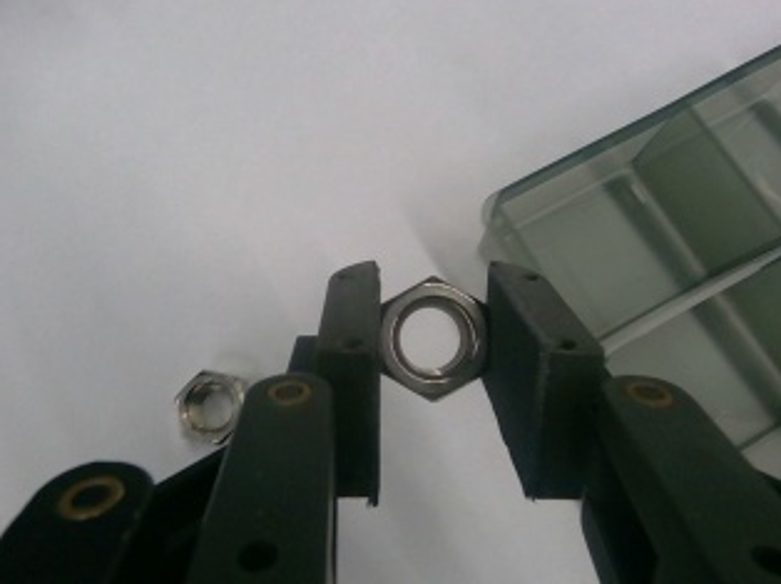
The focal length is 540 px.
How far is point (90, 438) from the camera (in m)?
0.168
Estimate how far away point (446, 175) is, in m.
0.190
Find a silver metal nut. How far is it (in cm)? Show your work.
Location: (210, 401)
Endpoints: (198, 435), (218, 374)
Size in the image = sqrt((218 - 198)**2 + (435 - 374)**2) = 64 px
True size ~ 2.0 cm
Depth = focal length * true size / size in the image = 540 * 2.0 / 64 = 16.9 cm
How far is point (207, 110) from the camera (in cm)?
19.8
